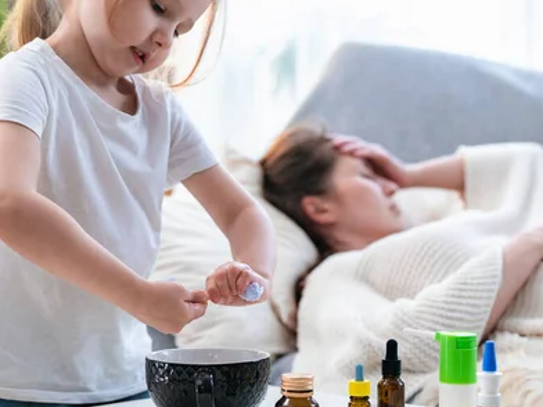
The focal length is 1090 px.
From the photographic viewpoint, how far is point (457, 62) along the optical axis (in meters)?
2.27

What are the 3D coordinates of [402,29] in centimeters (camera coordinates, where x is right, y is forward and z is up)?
(34, 282, 45)

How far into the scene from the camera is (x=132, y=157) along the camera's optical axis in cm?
131

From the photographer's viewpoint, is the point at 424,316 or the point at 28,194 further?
the point at 424,316

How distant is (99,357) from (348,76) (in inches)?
45.5

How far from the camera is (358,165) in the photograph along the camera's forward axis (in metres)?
2.03

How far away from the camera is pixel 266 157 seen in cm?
207

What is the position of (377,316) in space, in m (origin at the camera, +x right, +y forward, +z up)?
(0.16, 1.63, -0.17)

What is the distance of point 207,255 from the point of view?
6.07 feet

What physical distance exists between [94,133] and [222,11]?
0.78 feet

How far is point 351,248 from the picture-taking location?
201cm

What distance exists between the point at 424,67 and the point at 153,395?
52.8 inches

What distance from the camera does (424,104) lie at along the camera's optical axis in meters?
2.23

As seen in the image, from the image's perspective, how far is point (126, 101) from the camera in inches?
53.5

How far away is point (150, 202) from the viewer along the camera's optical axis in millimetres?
1333

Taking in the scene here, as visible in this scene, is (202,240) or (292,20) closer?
(202,240)

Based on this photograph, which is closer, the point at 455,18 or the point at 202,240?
the point at 202,240

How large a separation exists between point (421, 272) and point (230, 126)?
144 centimetres

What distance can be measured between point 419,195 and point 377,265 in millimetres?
358

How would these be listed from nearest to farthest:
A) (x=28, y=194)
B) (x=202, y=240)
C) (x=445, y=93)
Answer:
(x=28, y=194), (x=202, y=240), (x=445, y=93)

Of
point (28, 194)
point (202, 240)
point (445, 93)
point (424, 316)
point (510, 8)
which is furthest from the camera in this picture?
point (510, 8)

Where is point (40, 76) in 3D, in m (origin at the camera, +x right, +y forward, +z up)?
(-0.25, 1.22, 0.14)

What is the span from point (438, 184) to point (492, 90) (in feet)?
0.89
